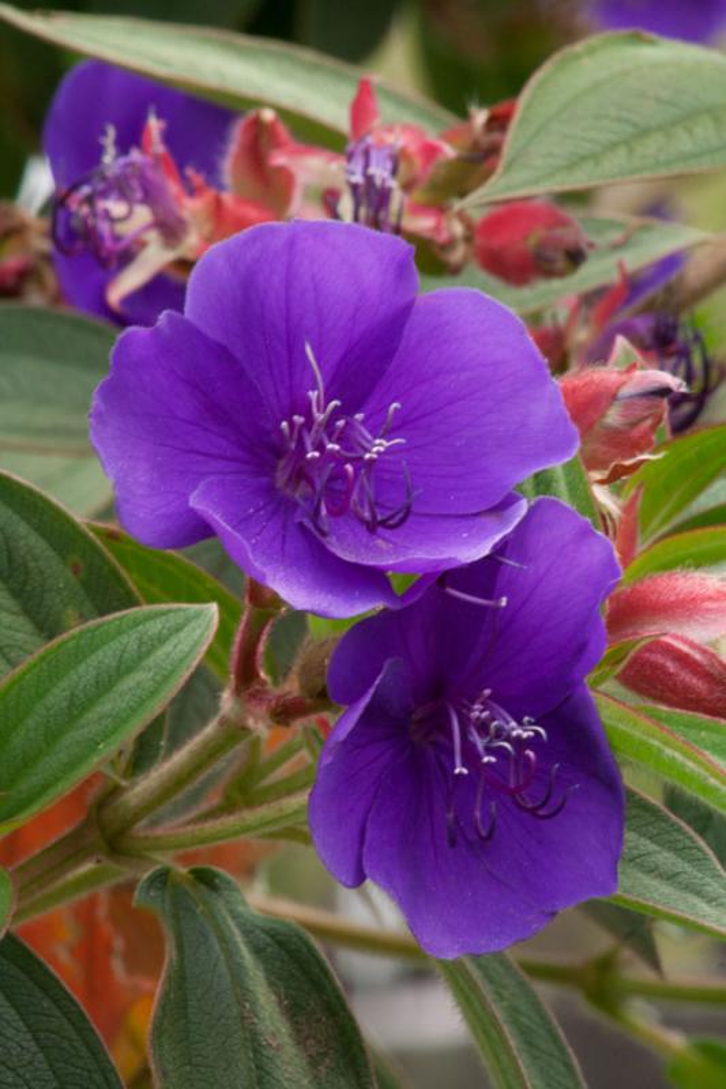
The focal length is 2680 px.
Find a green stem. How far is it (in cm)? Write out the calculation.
Pixel: (218, 828)
Edge pixels: (117, 850), (307, 807)
Size in the image = sqrt((307 - 117)^2 + (850 - 807)^2) = 195 px
Physical size ≈ 3.2 cm
Distance = focal length * physical size / size in the image = 2680 * 3.2 / 195 = 44.0 cm
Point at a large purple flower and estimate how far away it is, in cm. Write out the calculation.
Pixel: (328, 414)
Edge pixels: (96, 406), (574, 430)
Size in the image = sqrt((574 - 96)^2 + (430 - 406)^2) = 479 px
Physical size ≈ 7.5 cm
Distance = focal length * physical size / size in the image = 2680 * 7.5 / 479 = 42.0 cm
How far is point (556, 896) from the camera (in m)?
0.41
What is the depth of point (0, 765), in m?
0.43
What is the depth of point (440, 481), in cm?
42.1
